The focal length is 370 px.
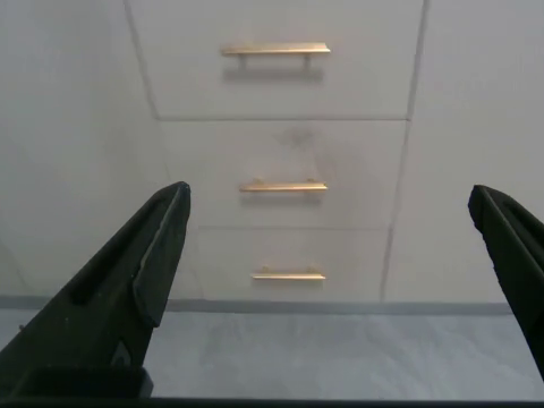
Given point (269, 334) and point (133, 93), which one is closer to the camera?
point (133, 93)

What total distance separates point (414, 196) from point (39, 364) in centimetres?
67.1

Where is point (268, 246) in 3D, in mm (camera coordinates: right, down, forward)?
(-6, 88, 768)

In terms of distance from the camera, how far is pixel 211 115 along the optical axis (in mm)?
600

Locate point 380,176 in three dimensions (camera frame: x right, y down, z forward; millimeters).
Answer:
(193, -49, 646)

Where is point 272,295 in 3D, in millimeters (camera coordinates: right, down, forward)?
(4, 212, 866)

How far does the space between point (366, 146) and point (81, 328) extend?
0.582m

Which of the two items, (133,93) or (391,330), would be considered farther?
(391,330)

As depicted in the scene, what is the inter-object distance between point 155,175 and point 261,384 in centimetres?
47.9

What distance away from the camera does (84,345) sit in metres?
0.078

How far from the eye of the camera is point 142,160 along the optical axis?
65.9cm

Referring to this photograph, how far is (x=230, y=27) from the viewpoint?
51.9cm

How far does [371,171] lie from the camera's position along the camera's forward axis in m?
0.642

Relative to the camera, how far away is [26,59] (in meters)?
0.574

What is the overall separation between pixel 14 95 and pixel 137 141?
0.630ft

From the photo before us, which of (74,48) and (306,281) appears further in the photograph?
(306,281)

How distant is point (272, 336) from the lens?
2.841 ft

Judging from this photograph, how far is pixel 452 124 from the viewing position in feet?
1.891

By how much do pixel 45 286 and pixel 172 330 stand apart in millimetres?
318

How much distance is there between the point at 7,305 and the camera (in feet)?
3.331

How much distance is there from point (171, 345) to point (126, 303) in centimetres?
85.9
